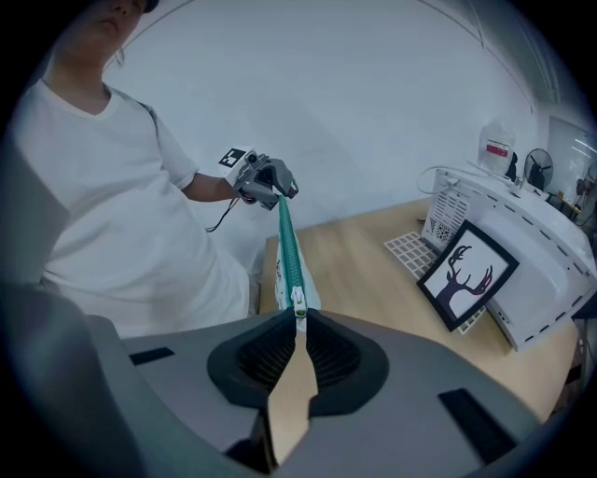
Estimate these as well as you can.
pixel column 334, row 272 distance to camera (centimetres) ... 43.6
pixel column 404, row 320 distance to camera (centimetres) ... 26.3
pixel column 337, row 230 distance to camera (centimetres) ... 61.2
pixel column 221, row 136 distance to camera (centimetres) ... 50.5
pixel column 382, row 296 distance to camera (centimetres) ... 32.8
